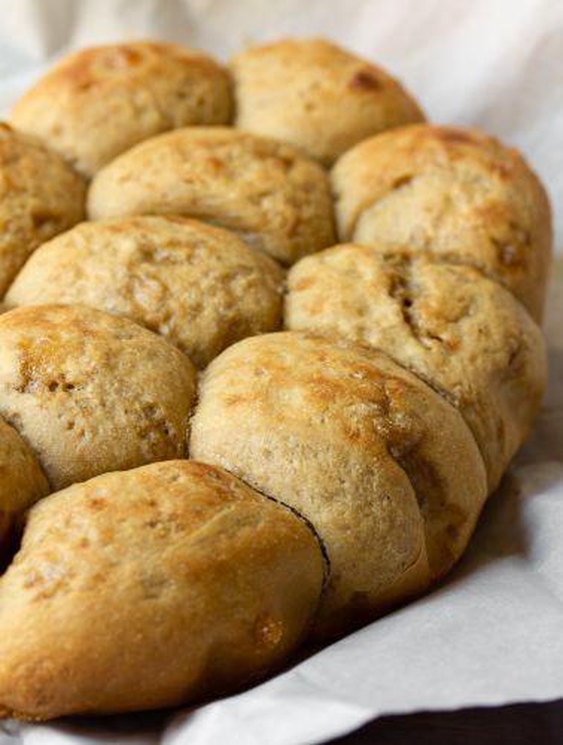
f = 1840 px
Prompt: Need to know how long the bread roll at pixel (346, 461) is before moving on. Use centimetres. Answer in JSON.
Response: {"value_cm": 6.8}

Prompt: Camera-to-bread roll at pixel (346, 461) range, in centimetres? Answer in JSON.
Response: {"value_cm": 39.6}

